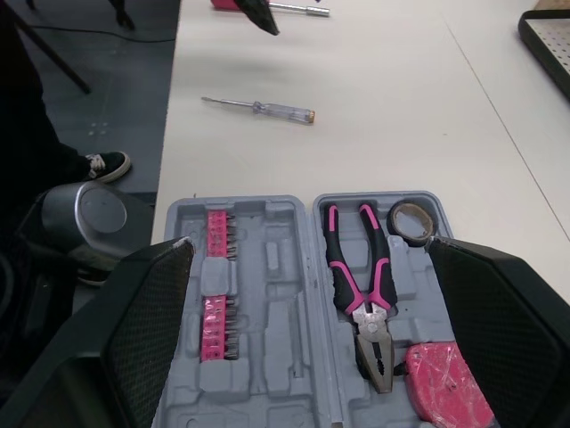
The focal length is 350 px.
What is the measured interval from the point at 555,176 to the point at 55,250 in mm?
546

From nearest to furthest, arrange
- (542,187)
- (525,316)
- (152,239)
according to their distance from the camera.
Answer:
(525,316) < (152,239) < (542,187)

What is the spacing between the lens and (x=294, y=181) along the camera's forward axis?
34.7cm

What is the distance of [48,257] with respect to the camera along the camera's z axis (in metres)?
0.334

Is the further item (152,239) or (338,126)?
(338,126)

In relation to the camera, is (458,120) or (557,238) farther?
(458,120)

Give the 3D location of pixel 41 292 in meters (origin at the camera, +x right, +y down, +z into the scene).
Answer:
(-0.222, 0.065, 0.308)

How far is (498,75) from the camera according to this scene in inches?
18.37

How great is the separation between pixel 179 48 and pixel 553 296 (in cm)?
50.1

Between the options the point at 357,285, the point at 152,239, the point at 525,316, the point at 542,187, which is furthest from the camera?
the point at 542,187

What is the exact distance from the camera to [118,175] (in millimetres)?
1122

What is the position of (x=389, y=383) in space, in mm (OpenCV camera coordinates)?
(71, 115, 244)

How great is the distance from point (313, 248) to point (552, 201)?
0.869 feet

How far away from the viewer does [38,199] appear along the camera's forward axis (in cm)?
38.5

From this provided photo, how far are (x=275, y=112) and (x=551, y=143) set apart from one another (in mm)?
325

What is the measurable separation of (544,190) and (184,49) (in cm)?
46.1

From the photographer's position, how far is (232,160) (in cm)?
35.9

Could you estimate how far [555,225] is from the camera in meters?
0.342

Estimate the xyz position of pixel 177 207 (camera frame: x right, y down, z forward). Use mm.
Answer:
(-99, -11, 309)

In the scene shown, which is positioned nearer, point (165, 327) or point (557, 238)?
point (165, 327)

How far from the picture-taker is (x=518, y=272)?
2.73 inches

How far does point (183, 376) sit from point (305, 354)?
89 millimetres

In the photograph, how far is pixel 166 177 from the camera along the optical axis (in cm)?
34.8
